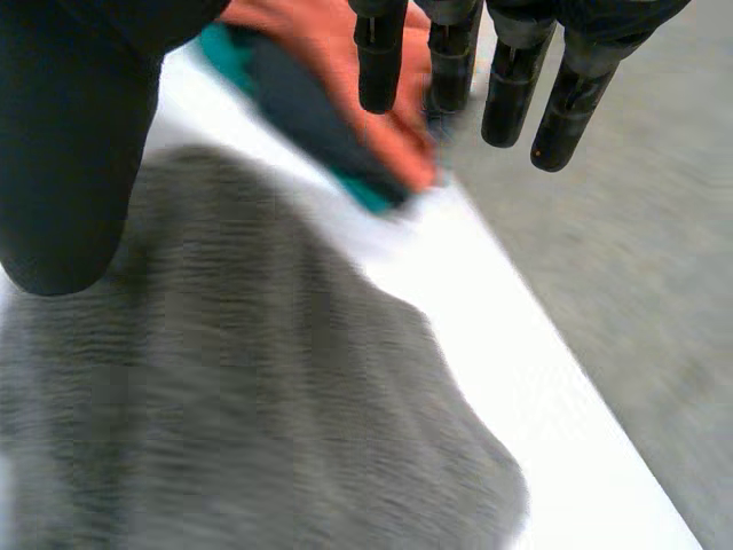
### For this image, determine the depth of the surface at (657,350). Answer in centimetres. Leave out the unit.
57.2

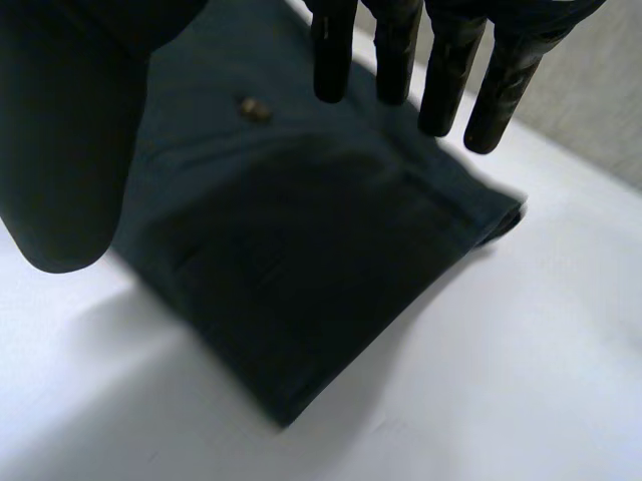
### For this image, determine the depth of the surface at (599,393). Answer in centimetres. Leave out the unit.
19.1

